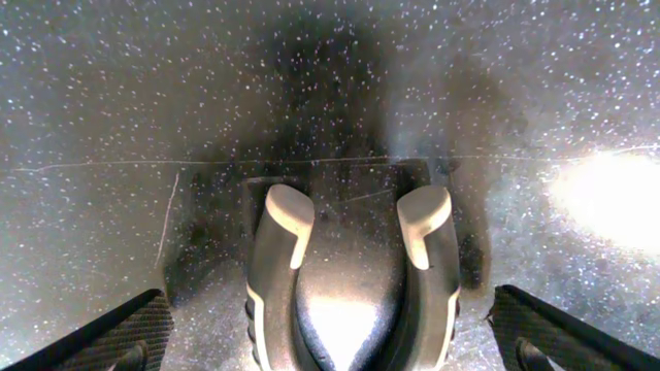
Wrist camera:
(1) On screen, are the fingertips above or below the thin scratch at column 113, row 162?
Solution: below
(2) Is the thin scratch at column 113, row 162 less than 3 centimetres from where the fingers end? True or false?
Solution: false
